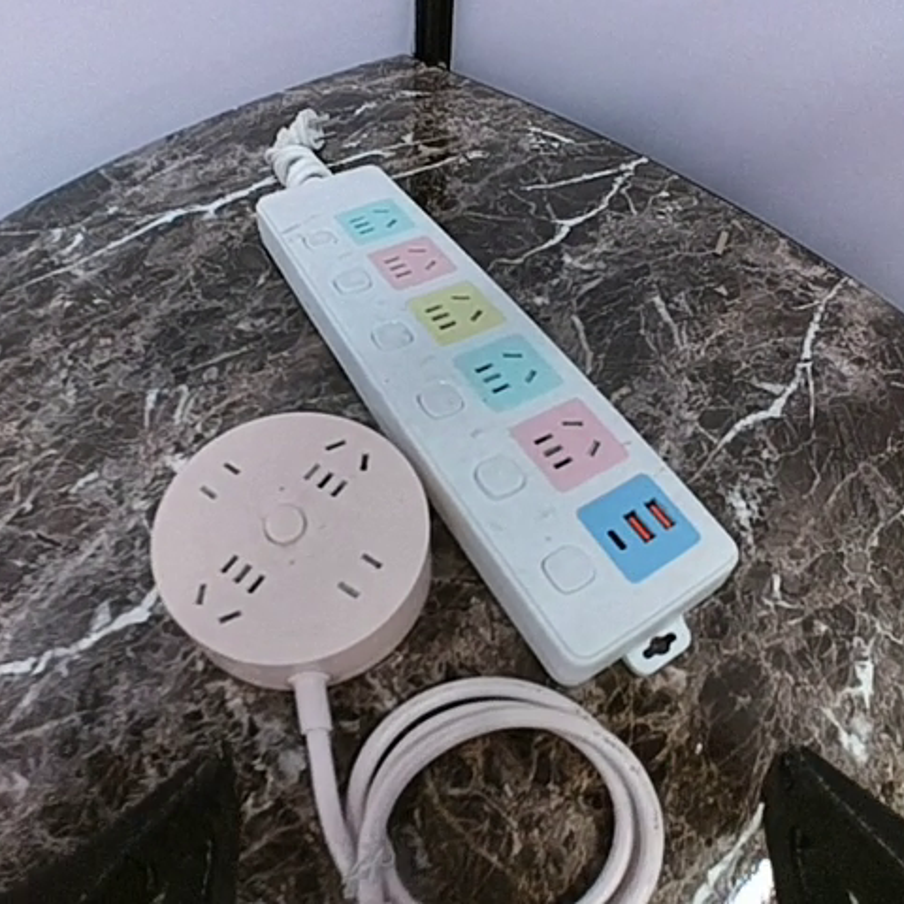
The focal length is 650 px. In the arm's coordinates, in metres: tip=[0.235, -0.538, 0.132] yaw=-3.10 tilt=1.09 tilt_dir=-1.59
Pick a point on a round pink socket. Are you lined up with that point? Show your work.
Round pink socket: at (290, 571)
Where the gripper would land if it went straight down: (472, 842)
Offset right in the image ≈ -0.062 m
Offset up in the image ≈ 0.082 m
Image right, in the arm's axes = (cos(yaw), sin(yaw)) = (cos(-3.10), sin(-3.10)) = (-0.999, -0.042)
Image up, in the arm's axes = (-sin(yaw), cos(yaw)) = (0.042, -0.999)
Move = offset right · image right + offset up · image up = -0.062 · (-0.999, -0.042) + 0.082 · (0.042, -0.999) = (0.065, -0.079) m
New position = tip + move = (0.235, -0.538) + (0.065, -0.079) = (0.300, -0.617) m
Length of the move = √(0.065² + (-0.079)²) = 0.102 m
Lined up (within 0.02 m)? 0.102 ≥ 0.02, so no
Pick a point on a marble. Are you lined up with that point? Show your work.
Marble: at (614, 311)
Where the gripper would land if it went straight down: (472, 842)
Offset right in the image ≈ 0.073 m
Offset up in the image ≈ 0.251 m
Image right, in the arm's axes = (cos(yaw), sin(yaw)) = (cos(-3.10), sin(-3.10)) = (-0.999, -0.042)
Image up, in the arm's axes = (-sin(yaw), cos(yaw)) = (0.042, -0.999)
Move = offset right · image right + offset up · image up = 0.073 · (-0.999, -0.042) + 0.251 · (0.042, -0.999) = (-0.062, -0.254) m
New position = tip + move = (0.235, -0.538) + (-0.062, -0.254) = (0.173, -0.792) m
Length of the move = √((-0.062)² + (-0.254)²) = 0.261 m
Lined up (within 0.02 m)? 0.261 ≥ 0.02, so no
